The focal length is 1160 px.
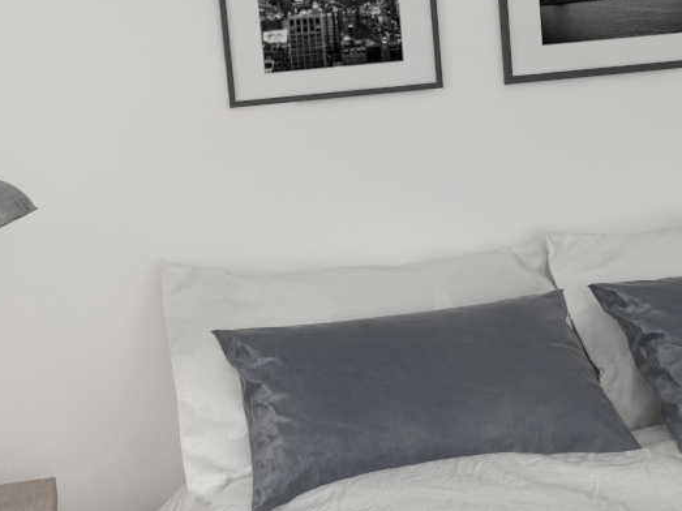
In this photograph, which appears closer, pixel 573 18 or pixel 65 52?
pixel 65 52

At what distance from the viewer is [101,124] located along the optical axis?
9.17 feet

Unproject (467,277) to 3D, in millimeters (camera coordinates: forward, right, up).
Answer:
(2780, 299, -52)

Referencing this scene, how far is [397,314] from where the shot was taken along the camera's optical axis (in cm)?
258

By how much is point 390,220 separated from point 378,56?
41 centimetres

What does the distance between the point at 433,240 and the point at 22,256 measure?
1039 millimetres

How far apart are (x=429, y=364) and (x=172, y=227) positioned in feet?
2.63

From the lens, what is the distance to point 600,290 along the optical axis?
2.74m

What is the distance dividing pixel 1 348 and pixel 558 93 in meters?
1.56

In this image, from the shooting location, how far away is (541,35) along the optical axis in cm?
302

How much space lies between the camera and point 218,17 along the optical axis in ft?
9.32

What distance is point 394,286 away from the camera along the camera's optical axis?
8.88ft

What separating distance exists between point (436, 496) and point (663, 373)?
2.19ft

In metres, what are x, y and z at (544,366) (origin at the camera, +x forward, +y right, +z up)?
(2.44, 0.42, -0.23)

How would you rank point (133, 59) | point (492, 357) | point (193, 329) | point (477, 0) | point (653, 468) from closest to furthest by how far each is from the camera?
1. point (653, 468)
2. point (492, 357)
3. point (193, 329)
4. point (133, 59)
5. point (477, 0)

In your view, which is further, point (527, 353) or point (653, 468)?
point (527, 353)

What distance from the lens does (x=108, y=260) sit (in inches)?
111

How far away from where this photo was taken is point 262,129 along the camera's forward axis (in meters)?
2.89

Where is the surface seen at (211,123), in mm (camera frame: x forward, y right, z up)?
(2857, -320, 326)

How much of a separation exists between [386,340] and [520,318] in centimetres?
31

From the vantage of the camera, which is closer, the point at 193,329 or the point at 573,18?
the point at 193,329

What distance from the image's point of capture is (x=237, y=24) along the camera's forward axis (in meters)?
2.85

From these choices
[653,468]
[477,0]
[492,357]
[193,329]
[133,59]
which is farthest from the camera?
[477,0]
